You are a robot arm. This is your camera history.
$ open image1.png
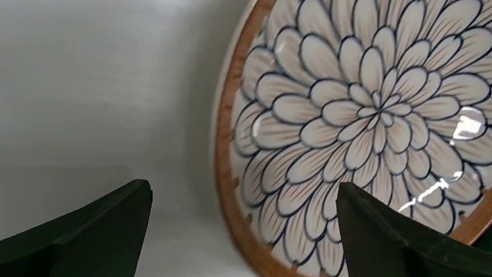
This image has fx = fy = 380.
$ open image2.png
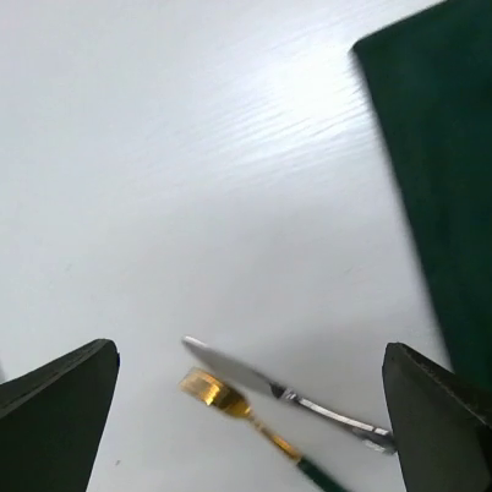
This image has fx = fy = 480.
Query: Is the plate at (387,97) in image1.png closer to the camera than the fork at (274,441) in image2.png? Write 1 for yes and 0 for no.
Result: 1
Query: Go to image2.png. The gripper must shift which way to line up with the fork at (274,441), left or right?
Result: right
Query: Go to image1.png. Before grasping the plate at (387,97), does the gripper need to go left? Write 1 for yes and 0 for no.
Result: 0
